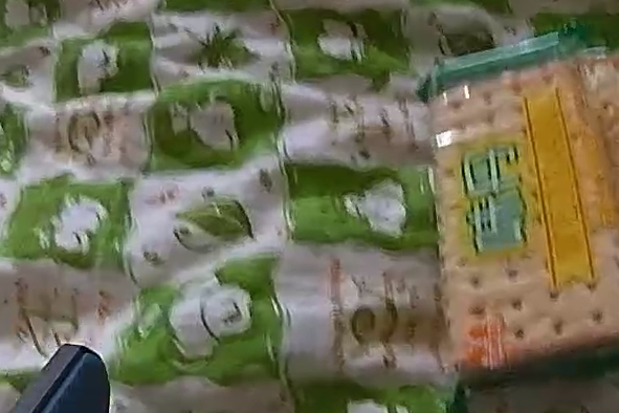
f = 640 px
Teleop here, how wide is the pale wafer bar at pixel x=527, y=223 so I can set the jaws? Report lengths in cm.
The pale wafer bar at pixel x=527, y=223: about 4.6 cm.
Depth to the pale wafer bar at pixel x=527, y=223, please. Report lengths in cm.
Roughly 16.0 cm.
